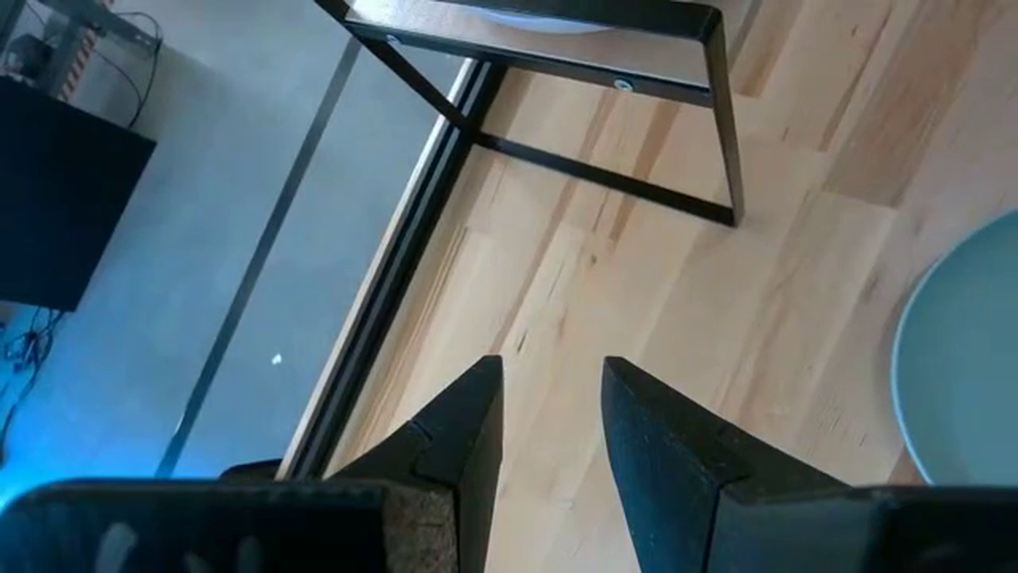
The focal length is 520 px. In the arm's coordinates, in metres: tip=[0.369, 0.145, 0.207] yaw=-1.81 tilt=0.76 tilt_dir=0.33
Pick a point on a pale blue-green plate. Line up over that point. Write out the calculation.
Pale blue-green plate: pixel (956, 341)
Going straight down, the gripper lands at: (703, 413)
Error right in the picture ≈ 0.120 m
Error up in the picture ≈ 0.031 m
Picture right, in the arm's axes = (cos(yaw), sin(yaw)) = (cos(-1.81), sin(-1.81)) = (-0.237, -0.972)
Picture up, in the arm's axes = (-sin(yaw), cos(yaw)) = (0.972, -0.237)
Move = error right * picture right + error up * picture up = 0.120 * (-0.237, -0.972) + 0.031 * (0.972, -0.237) = (0.002, -0.124) m
New position = tip + move = (0.369, 0.145) + (0.002, -0.124) = (0.371, 0.021) m
Distance to move = sqrt(0.002^2 + (-0.124)^2) = 0.124 m
Lined up to begin with (within 0.02 m)? 0.124 >= 0.02, so no
